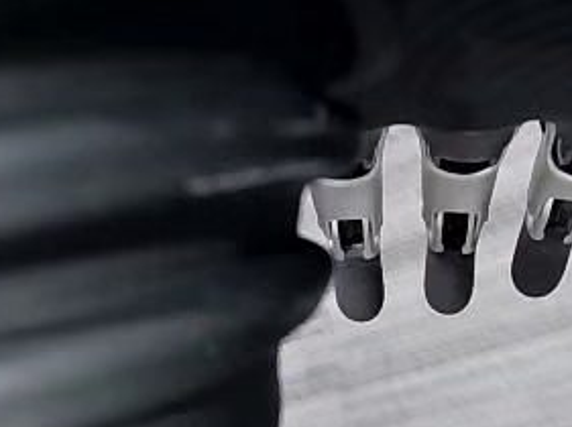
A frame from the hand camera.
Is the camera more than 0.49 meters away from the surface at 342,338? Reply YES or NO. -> YES
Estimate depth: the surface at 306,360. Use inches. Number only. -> 27.2
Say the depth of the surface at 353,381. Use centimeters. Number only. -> 64.7
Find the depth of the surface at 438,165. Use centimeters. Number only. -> 13.1
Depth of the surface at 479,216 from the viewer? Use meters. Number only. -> 0.148
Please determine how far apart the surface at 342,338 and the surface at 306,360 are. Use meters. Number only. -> 0.055
